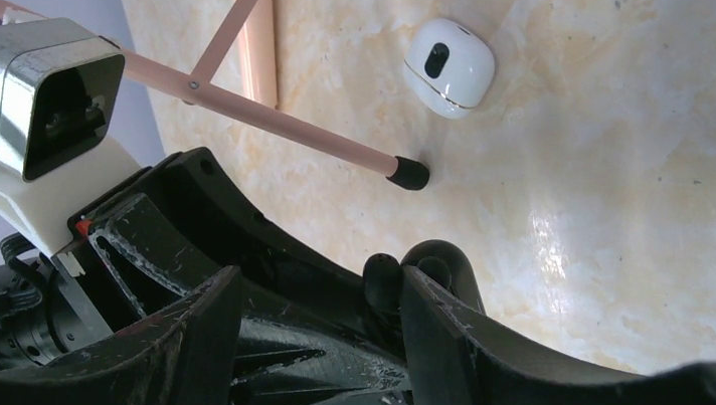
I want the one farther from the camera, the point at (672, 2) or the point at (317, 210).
The point at (317, 210).

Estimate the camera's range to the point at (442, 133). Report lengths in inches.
11.0 inches.

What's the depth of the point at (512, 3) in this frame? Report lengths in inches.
8.8 inches.

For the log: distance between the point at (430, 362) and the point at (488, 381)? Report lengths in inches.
1.4 inches.

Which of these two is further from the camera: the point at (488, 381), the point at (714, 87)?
The point at (714, 87).

